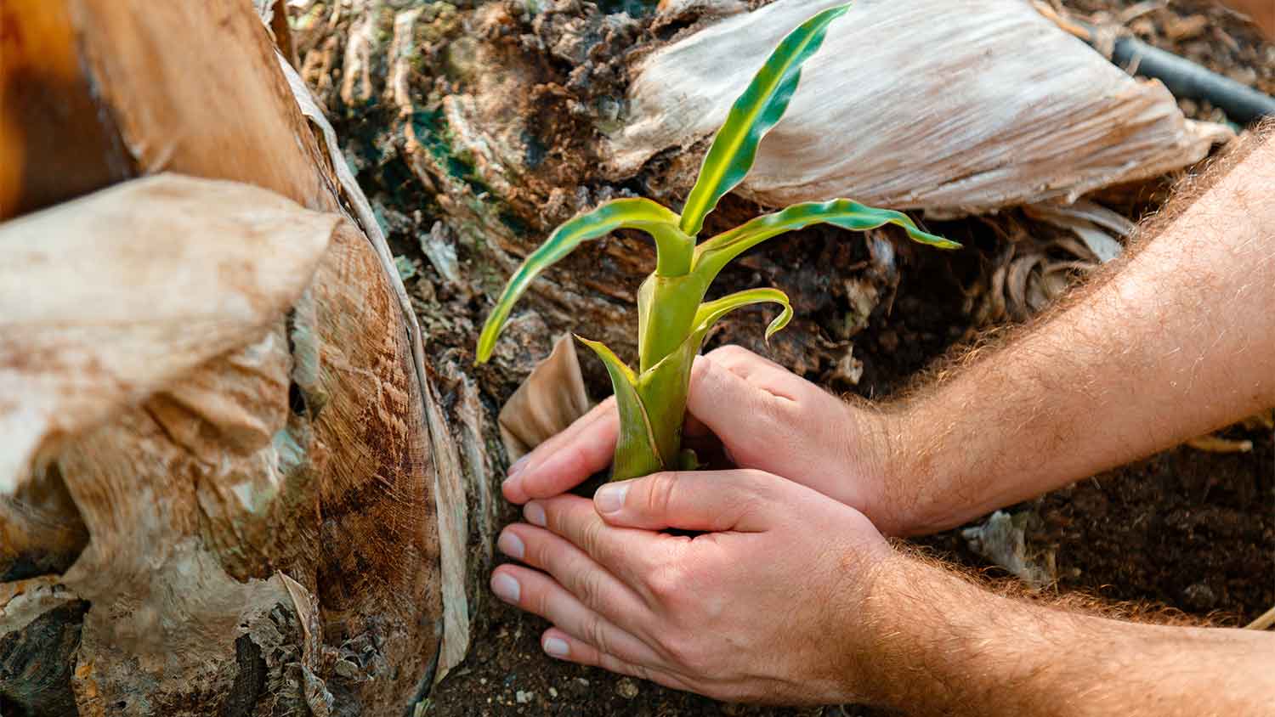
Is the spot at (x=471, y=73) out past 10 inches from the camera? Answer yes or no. Yes
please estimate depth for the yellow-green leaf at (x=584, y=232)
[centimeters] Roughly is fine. 54 centimeters
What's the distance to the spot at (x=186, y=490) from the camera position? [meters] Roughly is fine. 0.53 meters
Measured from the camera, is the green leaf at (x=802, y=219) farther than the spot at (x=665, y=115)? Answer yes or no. No
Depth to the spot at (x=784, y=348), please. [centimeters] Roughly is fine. 84 centimeters
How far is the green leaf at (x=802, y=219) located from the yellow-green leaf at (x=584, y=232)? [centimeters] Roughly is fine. 11 centimeters
